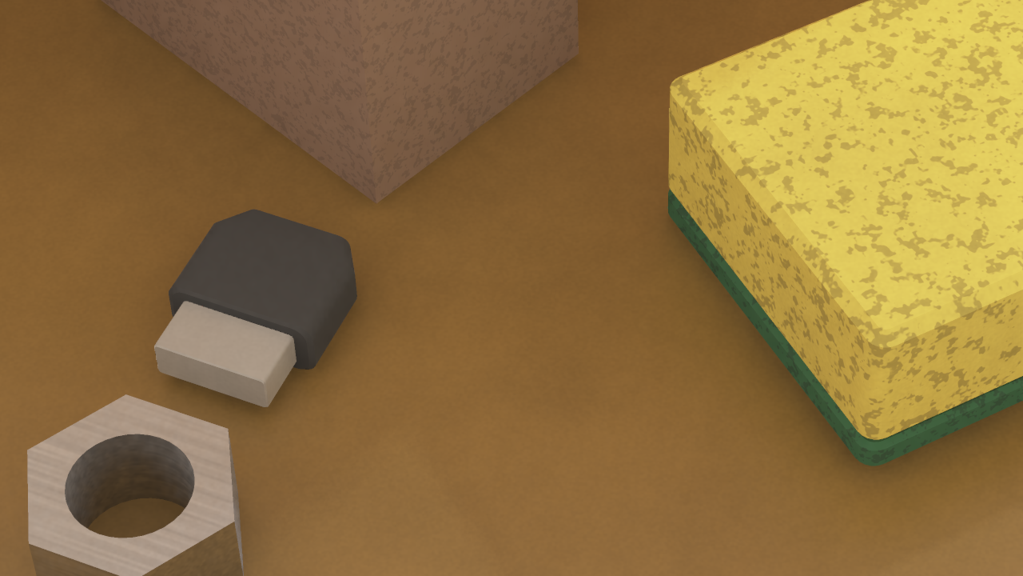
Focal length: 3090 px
How far does the plug at <256, 305> lie from the point of view of this shot (m)? Return JSON.
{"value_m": 0.518}
What's the depth of the nut at <126, 470> in this frame (m)? Return JSON.
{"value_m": 0.500}
Guess how far point <628, 512> is from the lens. (Unit: m) Return JSON.
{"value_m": 0.501}
Camera distance of point <210, 144> (m)? Return JSON.
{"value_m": 0.558}
distance from camera to point <831, 72> (m)? Return JSON.
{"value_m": 0.519}
the depth at point <358, 84> (m)? Return JSON.
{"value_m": 0.525}
So how far is the plug at <256, 305> from the nut at <126, 470> (m)? Return JSON.
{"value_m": 0.038}
I want to know how far point <17, 130> is from point <358, 84>. (Unit: m) Return JSON.
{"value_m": 0.073}
